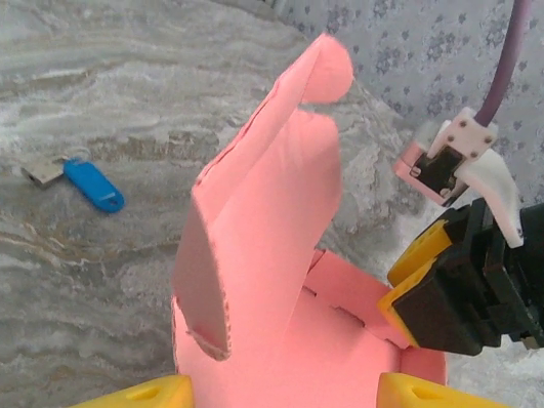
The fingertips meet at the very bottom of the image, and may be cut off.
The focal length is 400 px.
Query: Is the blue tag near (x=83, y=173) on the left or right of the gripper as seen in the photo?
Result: My answer: left.
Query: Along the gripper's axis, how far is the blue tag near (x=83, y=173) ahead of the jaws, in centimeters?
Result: Looks like 19.7 cm.
